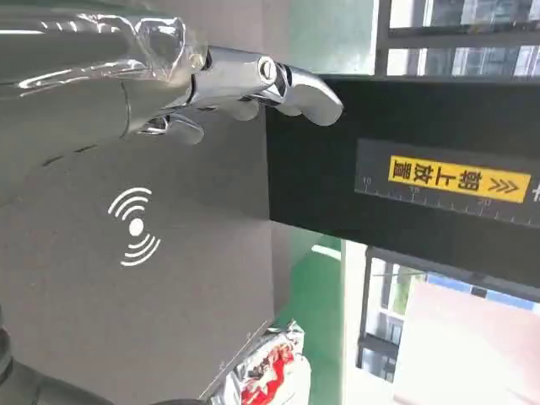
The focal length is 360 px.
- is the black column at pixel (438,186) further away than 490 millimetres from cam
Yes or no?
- no
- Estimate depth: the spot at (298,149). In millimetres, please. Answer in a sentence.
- The spot at (298,149) sits about 331 millimetres away.
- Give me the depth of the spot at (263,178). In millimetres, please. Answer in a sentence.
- It's about 368 millimetres away.
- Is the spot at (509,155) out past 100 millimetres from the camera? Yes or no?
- yes
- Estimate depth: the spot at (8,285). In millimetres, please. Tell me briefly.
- Roughly 160 millimetres from the viewpoint.
